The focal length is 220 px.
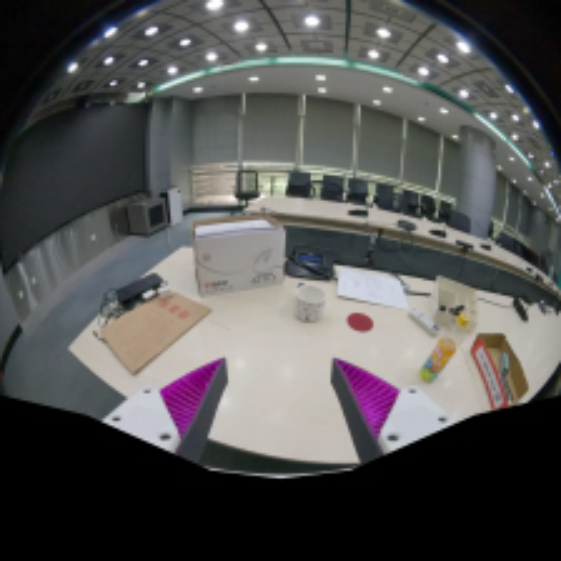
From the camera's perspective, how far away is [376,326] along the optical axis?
2.126ft

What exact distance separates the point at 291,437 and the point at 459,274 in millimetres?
2955

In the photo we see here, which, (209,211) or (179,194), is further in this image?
(209,211)

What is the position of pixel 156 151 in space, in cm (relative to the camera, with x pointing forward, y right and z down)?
(338.0, -257.1, -265.4)

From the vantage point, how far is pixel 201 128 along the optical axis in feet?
13.551

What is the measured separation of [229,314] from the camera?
68.0 centimetres

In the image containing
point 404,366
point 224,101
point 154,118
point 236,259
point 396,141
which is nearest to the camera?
point 404,366

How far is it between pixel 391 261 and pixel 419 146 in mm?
4504

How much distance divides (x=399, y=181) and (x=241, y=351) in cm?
601.4

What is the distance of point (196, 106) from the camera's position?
3780mm

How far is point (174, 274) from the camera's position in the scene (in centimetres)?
88.3

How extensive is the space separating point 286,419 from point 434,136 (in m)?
7.059

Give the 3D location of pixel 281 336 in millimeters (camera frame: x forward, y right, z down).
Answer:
(605, 3, 161)

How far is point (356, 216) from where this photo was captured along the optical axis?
6.391ft

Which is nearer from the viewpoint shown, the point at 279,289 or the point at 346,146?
the point at 279,289

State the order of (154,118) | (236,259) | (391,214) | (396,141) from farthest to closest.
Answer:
(396,141), (154,118), (391,214), (236,259)

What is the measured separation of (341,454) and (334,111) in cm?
583.1

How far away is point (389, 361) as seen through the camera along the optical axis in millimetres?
519

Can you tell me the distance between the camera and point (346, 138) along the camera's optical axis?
4330mm

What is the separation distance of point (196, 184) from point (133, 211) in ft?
7.124

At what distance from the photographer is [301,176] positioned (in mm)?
4549

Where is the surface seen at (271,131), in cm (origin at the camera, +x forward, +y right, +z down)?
(428.1, -21.4, -348.1)

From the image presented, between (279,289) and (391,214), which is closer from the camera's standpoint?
(279,289)
